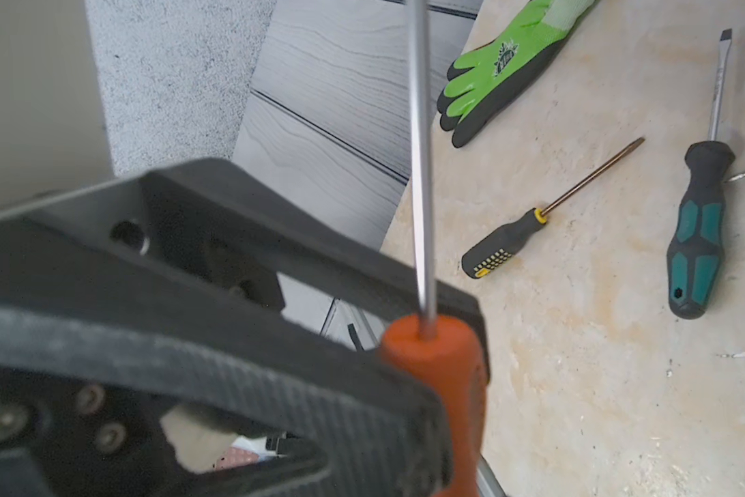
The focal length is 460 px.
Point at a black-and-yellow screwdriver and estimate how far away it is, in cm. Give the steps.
Position in the image: (498, 247)
Endpoints: (464, 272), (643, 138)
Span in the image = √((643 − 464)² + (272 − 138)²) = 224 px
Real span ≈ 18.5 cm
Depth = focal length × real span / span in the image = 460 × 18.5 / 224 = 38.0 cm
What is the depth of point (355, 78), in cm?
63.3
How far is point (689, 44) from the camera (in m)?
0.322
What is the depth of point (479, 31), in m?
0.553
